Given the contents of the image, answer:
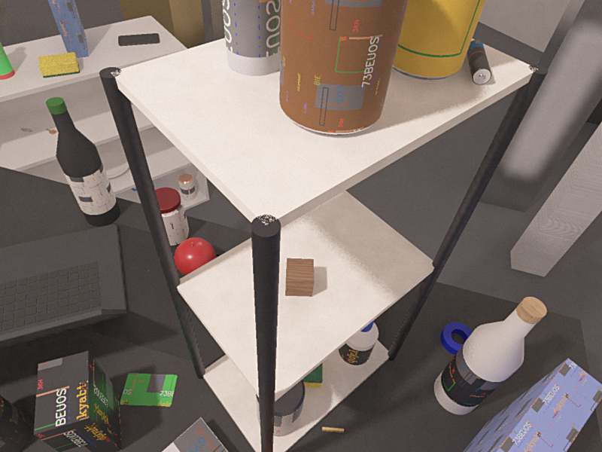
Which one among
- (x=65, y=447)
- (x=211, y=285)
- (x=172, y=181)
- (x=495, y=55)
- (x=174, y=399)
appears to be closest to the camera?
(x=495, y=55)

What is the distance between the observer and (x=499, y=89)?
33.7cm

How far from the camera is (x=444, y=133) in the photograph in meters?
2.573

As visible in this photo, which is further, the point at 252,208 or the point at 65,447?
the point at 65,447

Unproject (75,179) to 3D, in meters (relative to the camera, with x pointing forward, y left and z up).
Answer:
(0.856, 0.457, 0.094)

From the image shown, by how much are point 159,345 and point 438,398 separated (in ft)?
1.688

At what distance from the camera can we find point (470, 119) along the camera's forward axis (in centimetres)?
269.2

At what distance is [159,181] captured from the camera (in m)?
2.136

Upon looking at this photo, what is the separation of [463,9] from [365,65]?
0.359ft

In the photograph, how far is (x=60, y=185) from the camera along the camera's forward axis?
104.4cm

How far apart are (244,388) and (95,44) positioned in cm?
135.2

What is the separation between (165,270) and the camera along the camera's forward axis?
0.500 meters

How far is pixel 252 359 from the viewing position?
0.474 meters

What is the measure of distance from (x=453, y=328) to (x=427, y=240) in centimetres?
121.8

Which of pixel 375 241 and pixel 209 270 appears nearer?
pixel 209 270

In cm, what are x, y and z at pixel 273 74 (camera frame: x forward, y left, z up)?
(33.2, 2.2, 11.9)

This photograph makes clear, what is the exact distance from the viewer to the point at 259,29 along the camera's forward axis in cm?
30.2
